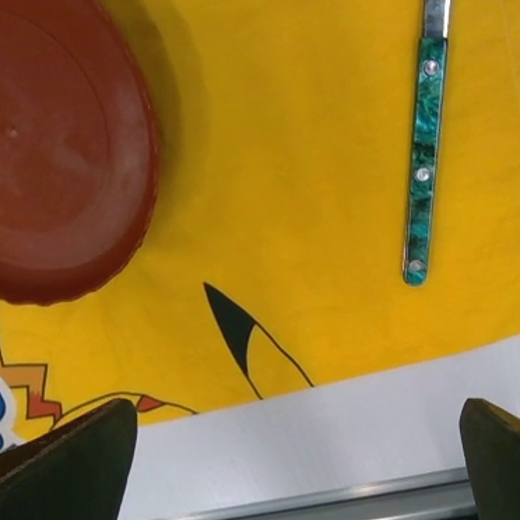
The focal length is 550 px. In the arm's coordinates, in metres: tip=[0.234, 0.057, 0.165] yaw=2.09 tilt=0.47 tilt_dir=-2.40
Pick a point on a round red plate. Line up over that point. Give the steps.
Round red plate: pixel (3, 132)
Going straight down, the gripper lands at: (333, 256)
Gap right in the picture ≈ -0.166 m
Gap up in the picture ≈ 0.059 m
Picture right, in the arm's axes = (cos(yaw), sin(yaw)) = (cos(2.09), sin(2.09)) = (-0.496, 0.868)
Picture up, in the arm's axes = (-sin(yaw), cos(yaw)) = (-0.868, -0.496)
Move = gap right × picture right + gap up × picture up = -0.166 × (-0.496, 0.868) + 0.059 × (-0.868, -0.496) = (0.031, -0.173) m
Goal = tip + move = (0.234, 0.057) + (0.031, -0.173) = (0.265, -0.116) m
Distance to move = √(0.031² + (-0.173)²) = 0.176 m
Lined up already (within 0.02 m)? 0.176 ≥ 0.02, so no
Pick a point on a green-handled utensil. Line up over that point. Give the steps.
Green-handled utensil: pixel (422, 160)
Going straight down, the gripper lands at: (333, 256)
Gap right in the picture ≈ 0.041 m
Gap up in the picture ≈ 0.050 m
Picture right, in the arm's axes = (cos(yaw), sin(yaw)) = (cos(2.09), sin(2.09)) = (-0.496, 0.868)
Picture up, in the arm's axes = (-sin(yaw), cos(yaw)) = (-0.868, -0.496)
Move = gap right × picture right + gap up × picture up = 0.041 × (-0.496, 0.868) + 0.050 × (-0.868, -0.496) = (-0.064, 0.011) m
Goal = tip + move = (0.234, 0.057) + (-0.064, 0.011) = (0.170, 0.068) m
Distance to move = √((-0.064)² + 0.011²) = 0.065 m
Lined up already (within 0.02 m)? 0.065 ≥ 0.02, so no
